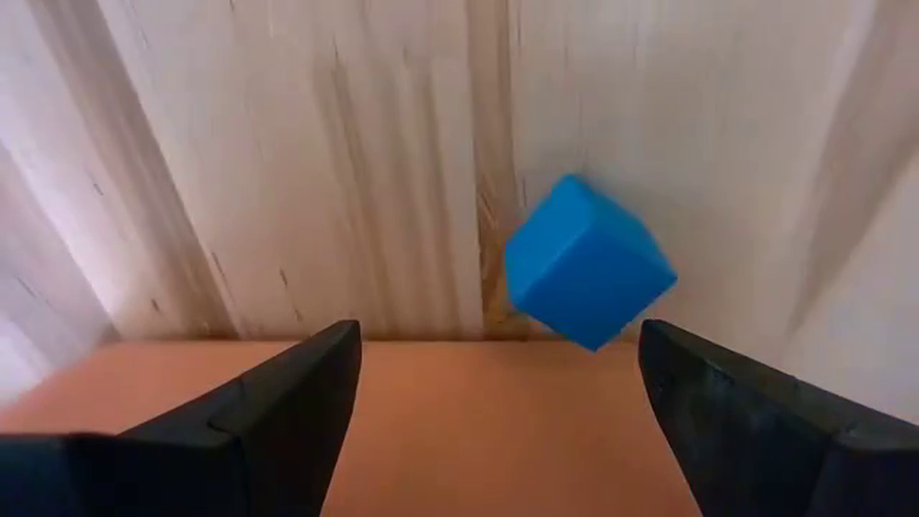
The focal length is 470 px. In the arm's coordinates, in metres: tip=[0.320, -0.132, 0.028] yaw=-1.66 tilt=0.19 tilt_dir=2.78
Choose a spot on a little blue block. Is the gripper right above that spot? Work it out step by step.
Little blue block: pixel (588, 264)
Going straight down, the gripper lands at: (503, 295)
Error right in the picture ≈ 0.019 m
Error up in the picture ≈ 0.016 m
Picture right, in the arm's axes = (cos(yaw), sin(yaw)) = (cos(-1.66), sin(-1.66)) = (-0.089, -0.996)
Picture up, in the arm's axes = (-sin(yaw), cos(yaw)) = (0.996, -0.089)
Move = error right * picture right + error up * picture up = 0.019 * (-0.089, -0.996) + 0.016 * (0.996, -0.089) = (0.014, -0.020) m
Target = tip + move = (0.320, -0.132) + (0.014, -0.020) = (0.334, -0.152) m
Distance to move = sqrt(0.014^2 + (-0.020)^2) = 0.024 m
Lined up (within 0.02 m)? 0.024 >= 0.02, so no
